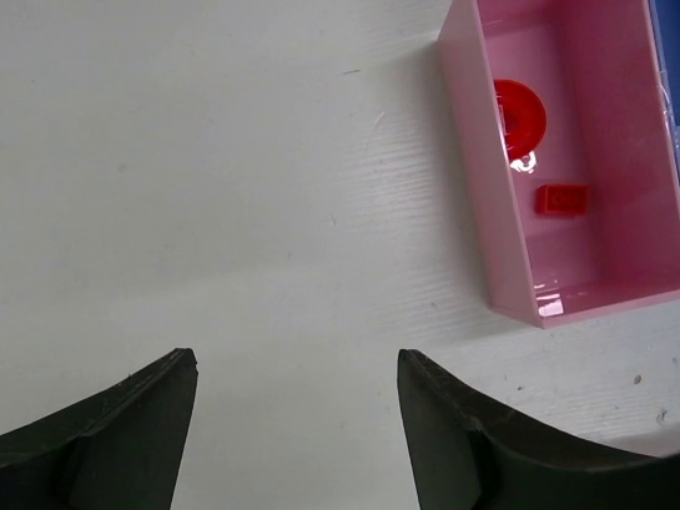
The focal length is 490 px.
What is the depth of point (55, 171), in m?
0.303
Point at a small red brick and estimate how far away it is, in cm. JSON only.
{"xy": [562, 198], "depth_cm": 27.9}
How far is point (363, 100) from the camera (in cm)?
28.9
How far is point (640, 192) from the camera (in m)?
0.239
